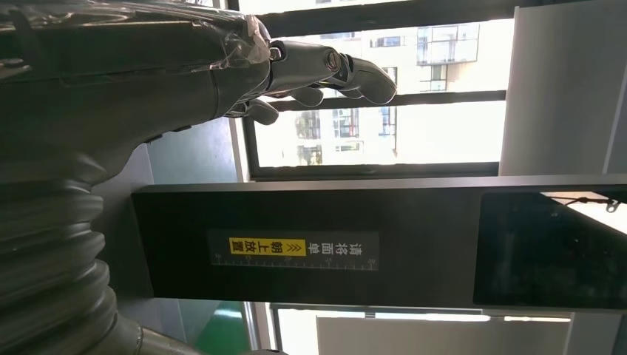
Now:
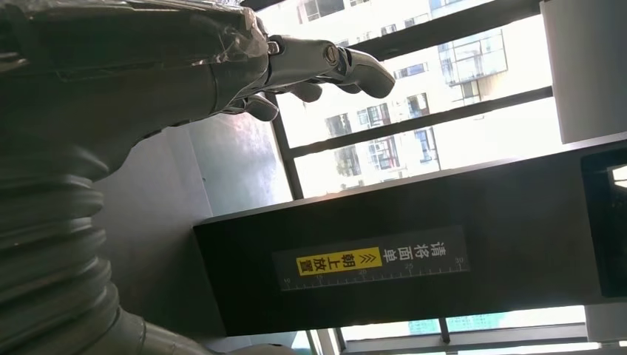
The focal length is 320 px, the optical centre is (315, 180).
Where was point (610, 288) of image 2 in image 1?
[480, 298]
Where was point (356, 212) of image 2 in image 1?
[290, 206]
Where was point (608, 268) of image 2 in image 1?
[482, 284]
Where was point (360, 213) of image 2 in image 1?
[293, 207]
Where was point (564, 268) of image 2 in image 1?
[451, 280]
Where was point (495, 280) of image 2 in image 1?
[397, 281]
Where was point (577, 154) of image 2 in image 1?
[481, 191]
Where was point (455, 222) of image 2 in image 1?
[374, 229]
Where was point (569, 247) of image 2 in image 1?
[459, 264]
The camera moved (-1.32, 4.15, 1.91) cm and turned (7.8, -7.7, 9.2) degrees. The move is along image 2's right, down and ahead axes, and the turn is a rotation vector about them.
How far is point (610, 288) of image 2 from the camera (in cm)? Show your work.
Same point in image 1: (480, 298)
Lens distortion: small
Without the rotation = (480, 298) rotated by (-7.8, 7.7, -9.2) degrees = (575, 327)
Parallax in y = 327 - 288 = 39 px
Pixels from centre = 327 - 180 = 147 px
Depth = (focal length * move down - pixels from centre * move ahead) / parallax = (320 * 4.15 - 147 * 1.91) / 39 = (1328 - 280.77) / 39 = 1047.23 / 39 = 26.9 cm
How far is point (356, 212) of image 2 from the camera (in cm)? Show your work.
Same point in image 1: (290, 206)
Lens distortion: small
Without the rotation = (290, 206) rotated by (-7.8, 7.7, -9.2) degrees = (341, 251)
Parallax in y = 251 - 212 = 39 px
Pixels from centre = 251 - 180 = 71 px
Depth = (focal length * move down - pixels from centre * move ahead) / parallax = (320 * 4.15 - 71 * 1.91) / 39 = (1328 - 135.61) / 39 = 1192.39 / 39 = 30.6 cm
